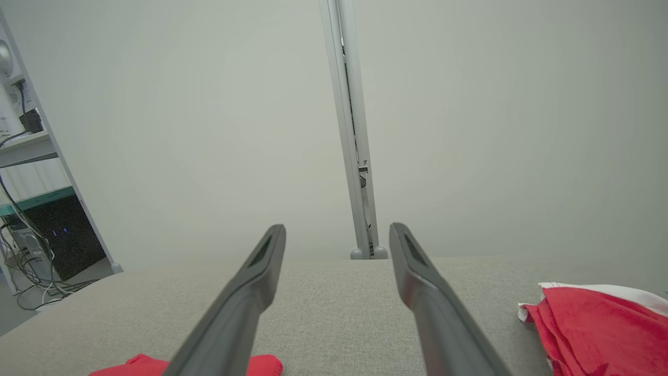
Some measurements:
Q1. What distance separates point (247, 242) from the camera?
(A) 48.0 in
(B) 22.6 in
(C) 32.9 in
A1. C

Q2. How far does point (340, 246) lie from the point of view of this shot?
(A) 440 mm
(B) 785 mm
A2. B

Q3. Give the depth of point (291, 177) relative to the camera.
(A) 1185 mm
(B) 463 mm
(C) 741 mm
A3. C

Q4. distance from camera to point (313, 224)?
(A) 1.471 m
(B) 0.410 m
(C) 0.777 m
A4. C

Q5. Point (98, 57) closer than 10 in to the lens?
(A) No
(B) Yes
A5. A

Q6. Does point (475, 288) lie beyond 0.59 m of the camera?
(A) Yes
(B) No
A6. B

